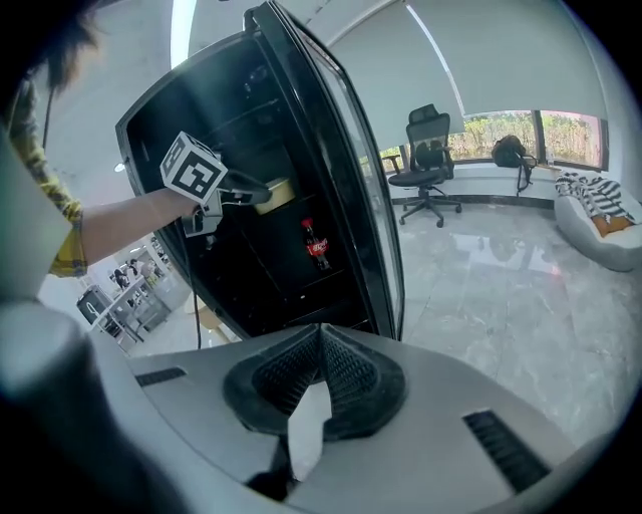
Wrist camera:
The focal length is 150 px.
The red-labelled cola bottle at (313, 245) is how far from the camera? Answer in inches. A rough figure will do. 15 in
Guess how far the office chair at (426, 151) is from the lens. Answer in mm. 1218 mm
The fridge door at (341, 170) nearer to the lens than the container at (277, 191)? yes
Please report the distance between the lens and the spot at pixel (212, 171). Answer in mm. 169 mm
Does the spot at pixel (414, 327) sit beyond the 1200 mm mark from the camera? no
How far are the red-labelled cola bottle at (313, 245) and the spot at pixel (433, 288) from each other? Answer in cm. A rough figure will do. 74 cm
